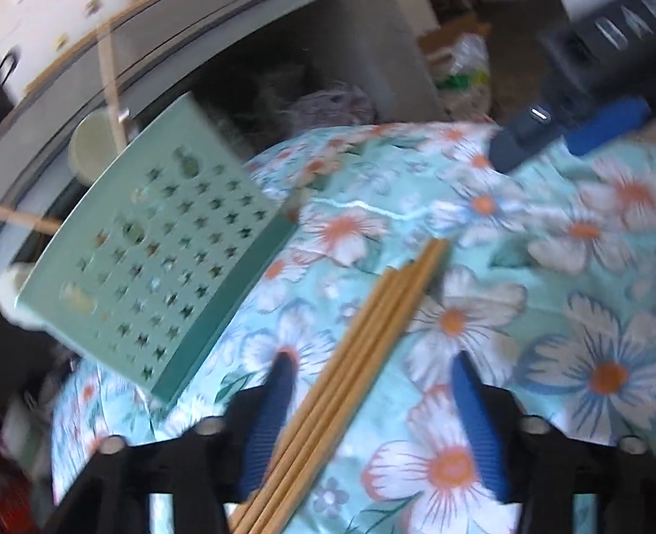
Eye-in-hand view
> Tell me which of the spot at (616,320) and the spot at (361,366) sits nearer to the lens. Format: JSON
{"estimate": "spot at (616,320)"}
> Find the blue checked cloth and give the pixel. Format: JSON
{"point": null}
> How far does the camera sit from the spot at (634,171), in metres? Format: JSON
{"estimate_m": 0.153}
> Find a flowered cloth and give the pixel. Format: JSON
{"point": [598, 309]}
